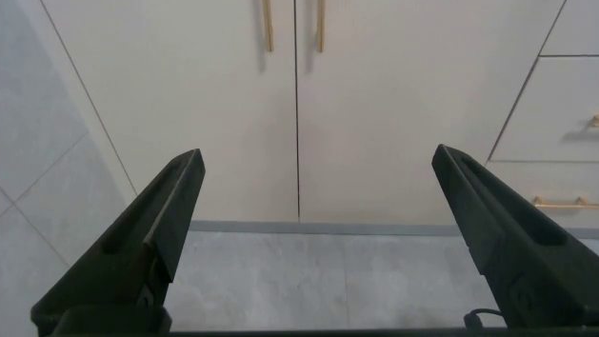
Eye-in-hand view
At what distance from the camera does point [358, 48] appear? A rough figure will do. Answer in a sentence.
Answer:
Along the camera's viewing axis, point [358, 48] is 0.51 meters out.
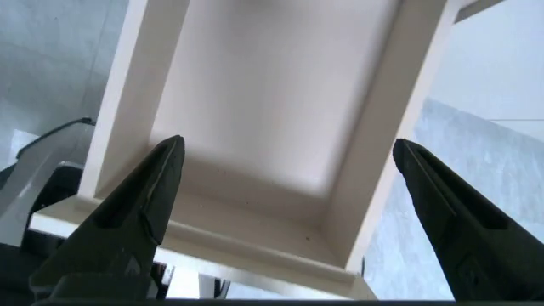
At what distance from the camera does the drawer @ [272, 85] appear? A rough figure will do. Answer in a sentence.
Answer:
Along the camera's viewing axis, the drawer @ [272, 85] is 0.46 meters out.
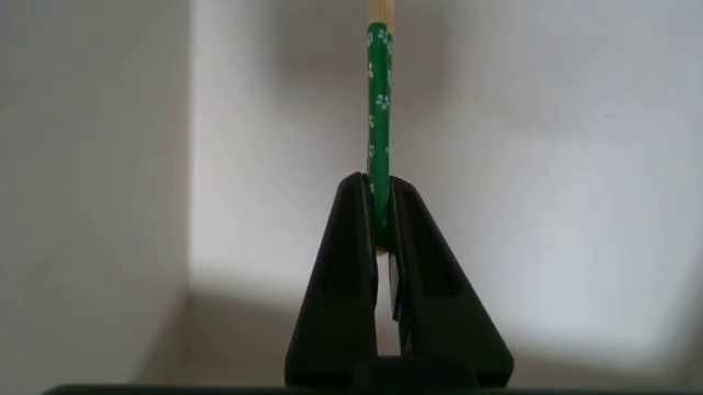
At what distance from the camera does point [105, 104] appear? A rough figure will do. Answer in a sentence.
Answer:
Along the camera's viewing axis, point [105, 104] is 0.15 meters out.
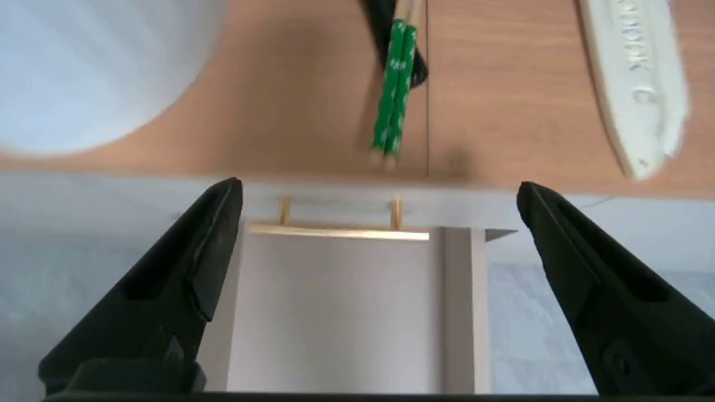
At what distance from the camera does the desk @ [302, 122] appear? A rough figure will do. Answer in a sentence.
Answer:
Along the camera's viewing axis, the desk @ [302, 122] is 0.18 meters out.
